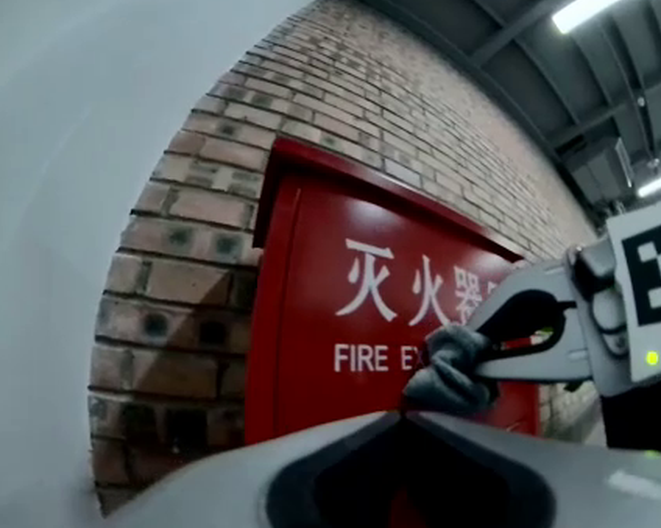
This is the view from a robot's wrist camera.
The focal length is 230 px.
I'd like the distance from the camera to the red door located at (337,324).
15.2 cm.
Estimate how far from the lens the point at (585,150) is.
161.1 cm.
Is the point at (526,242) or the point at (474,452) the nearer one?
The point at (474,452).
Is the point at (551,200) at a shallower depth than the point at (413,388)? Reply YES or NO.
NO.
